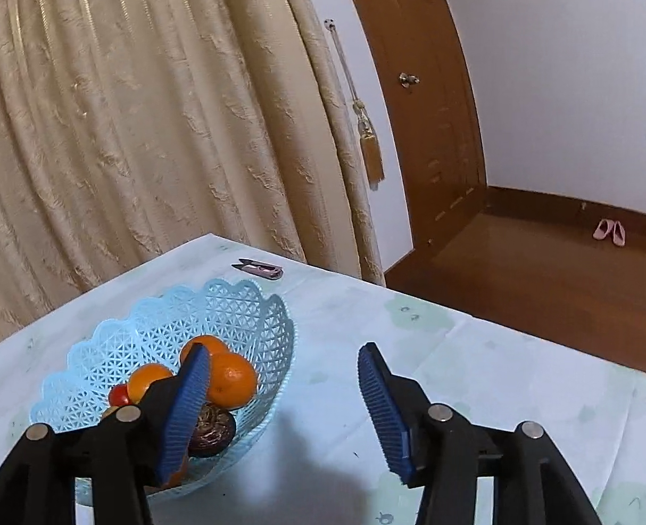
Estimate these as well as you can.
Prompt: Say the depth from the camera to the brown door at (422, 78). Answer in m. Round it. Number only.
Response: 1.46

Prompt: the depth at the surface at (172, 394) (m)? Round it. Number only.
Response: 0.08

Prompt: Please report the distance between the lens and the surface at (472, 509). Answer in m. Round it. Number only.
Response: 0.04

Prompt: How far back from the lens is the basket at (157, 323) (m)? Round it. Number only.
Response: 0.27

